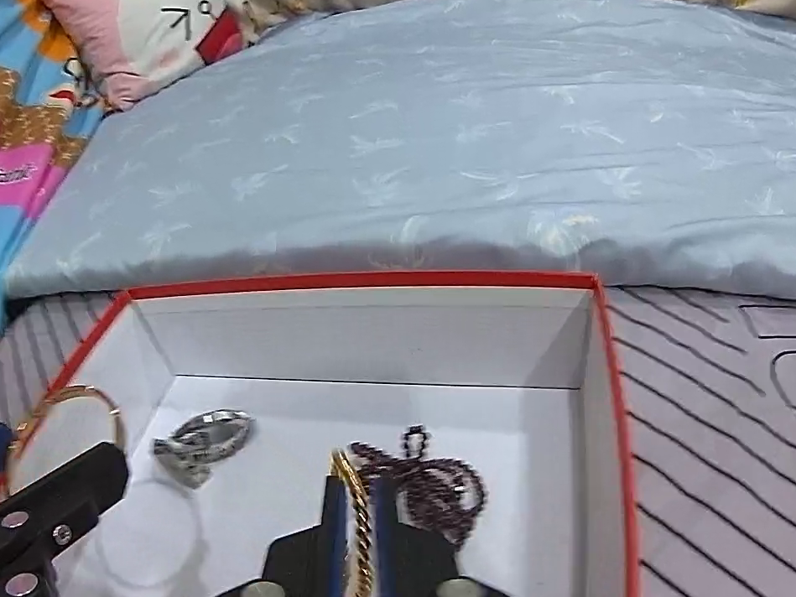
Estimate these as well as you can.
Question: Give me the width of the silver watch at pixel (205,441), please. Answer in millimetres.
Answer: Just about 26 millimetres.

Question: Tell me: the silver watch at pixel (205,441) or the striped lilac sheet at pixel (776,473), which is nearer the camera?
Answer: That's the striped lilac sheet.

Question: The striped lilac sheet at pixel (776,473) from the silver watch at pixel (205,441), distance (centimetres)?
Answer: The distance is about 26.3 centimetres.

